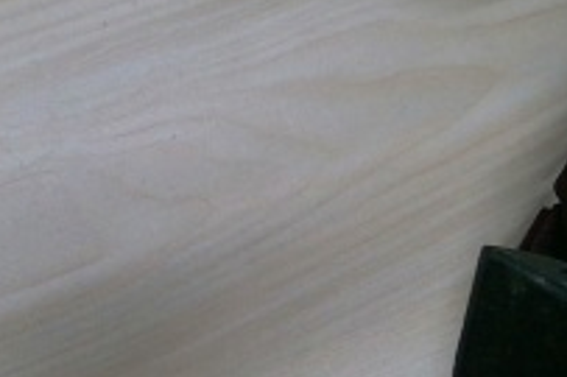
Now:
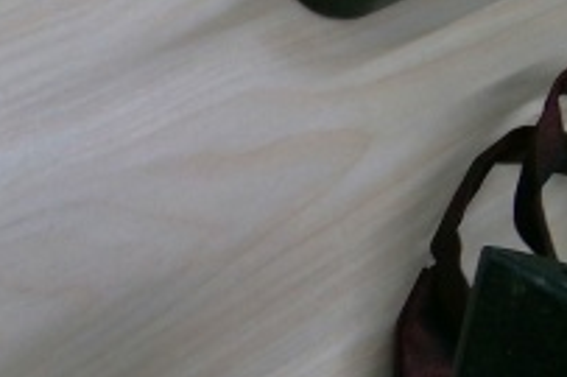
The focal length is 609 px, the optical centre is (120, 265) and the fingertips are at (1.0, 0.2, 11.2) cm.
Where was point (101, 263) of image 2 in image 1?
[221, 177]
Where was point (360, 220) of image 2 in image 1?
[482, 155]
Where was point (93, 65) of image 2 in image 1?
out of view
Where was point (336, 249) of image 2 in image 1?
[456, 182]
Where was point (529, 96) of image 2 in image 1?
out of view
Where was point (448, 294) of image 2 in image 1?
out of view
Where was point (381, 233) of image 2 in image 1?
[502, 170]
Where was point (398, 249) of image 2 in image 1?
[519, 187]
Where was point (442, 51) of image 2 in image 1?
out of view
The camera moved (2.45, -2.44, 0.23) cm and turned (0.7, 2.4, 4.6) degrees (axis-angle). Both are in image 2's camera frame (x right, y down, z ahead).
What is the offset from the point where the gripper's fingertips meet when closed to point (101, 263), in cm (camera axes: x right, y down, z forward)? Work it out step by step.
Match in image 1: (221, 177)
Lens distortion: small
Corrected for the turn = (221, 177) rotated by (-0.7, -2.4, -4.6) degrees = (188, 178)
Disparity in x = 188 − 101 = 87 px
Pixels from centre = 188 − 120 = 68 px
Depth = (focal length × move right − pixels from centre × move ahead) / disparity = (609 × 2.45 − 68 × 0.23) / 87 = (1492.05 − 15.64) / 87 = 1476.41 / 87 = 17.0 cm
Right of the camera = (x − centre x) × depth / focal length = (101 − 120) × 17.0 / 609 = -0.5 cm
Down from the camera = (y − centre y) × depth / focal length = (263 − 265) × 17.0 / 609 = -0.1 cm
Offset = (right, down, depth) − fingertips = (-0.5, -0.1, 17.0) − (1.0, 0.2, 11.2) = (-1.5, -0.3, 5.8) cm
Between the fingers? no
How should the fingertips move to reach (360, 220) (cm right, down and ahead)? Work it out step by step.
Match in image 1: (482, 155)
Lens distortion: small
Corrected for the turn = (482, 155) rotated by (-0.7, -2.4, -4.6) degrees = (438, 138)
Disparity in y = 138 − 220 = -82 px
Pixels from centre = 138 − 265 = -127 px
Depth = (focal length × move down − pixels from centre × move ahead) / disparity = (609 × (-2.44) − (-127) × 0.23) / (-82) = (-1485.96 − (-29.21)) / (-82) = -1456.75 / (-82) = 17.8 cm
Right of the camera = (x − centre x) × depth / focal length = (360 − 120) × 17.8 / 609 = 7.0 cm
Down from the camera = (y − centre y) × depth / focal length = (220 − 265) × 17.8 / 609 = -1.3 cm
Offset = (right, down, depth) − fingertips = (7.0, -1.3, 17.8) − (1.0, 0.2, 11.2) = (6.0, -1.5, 6.6) cm
Between the fingers? no
